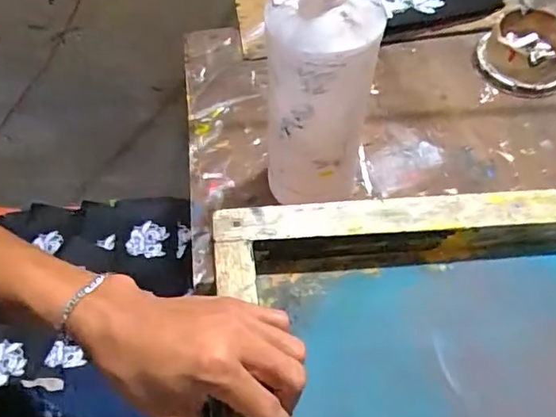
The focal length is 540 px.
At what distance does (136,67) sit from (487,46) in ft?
2.067

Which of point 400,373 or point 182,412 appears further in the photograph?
point 400,373

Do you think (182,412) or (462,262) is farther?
(462,262)

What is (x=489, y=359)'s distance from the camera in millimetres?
407

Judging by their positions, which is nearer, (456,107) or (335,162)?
(335,162)

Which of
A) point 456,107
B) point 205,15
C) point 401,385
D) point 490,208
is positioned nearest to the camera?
point 401,385

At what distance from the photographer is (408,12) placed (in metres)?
0.656

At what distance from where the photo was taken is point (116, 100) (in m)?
1.052

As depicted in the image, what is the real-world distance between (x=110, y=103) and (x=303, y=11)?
787mm

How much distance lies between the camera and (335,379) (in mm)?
394

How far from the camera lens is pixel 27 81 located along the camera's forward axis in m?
0.963

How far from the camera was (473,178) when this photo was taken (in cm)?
54.8

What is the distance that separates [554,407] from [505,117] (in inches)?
11.85

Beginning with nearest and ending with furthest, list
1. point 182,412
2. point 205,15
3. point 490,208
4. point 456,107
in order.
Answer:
point 182,412
point 490,208
point 456,107
point 205,15

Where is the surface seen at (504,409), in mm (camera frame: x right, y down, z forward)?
(157, 140, 396)

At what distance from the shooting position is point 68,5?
832mm

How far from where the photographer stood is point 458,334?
0.412 metres

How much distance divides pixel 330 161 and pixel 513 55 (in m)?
0.270

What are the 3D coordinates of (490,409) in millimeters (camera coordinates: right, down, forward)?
(148, 140, 395)

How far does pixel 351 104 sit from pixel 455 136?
21.4cm

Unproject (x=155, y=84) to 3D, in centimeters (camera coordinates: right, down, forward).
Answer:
(-23.7, -24.1, 102.4)

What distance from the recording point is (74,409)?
0.483 metres

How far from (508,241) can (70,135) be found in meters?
0.912
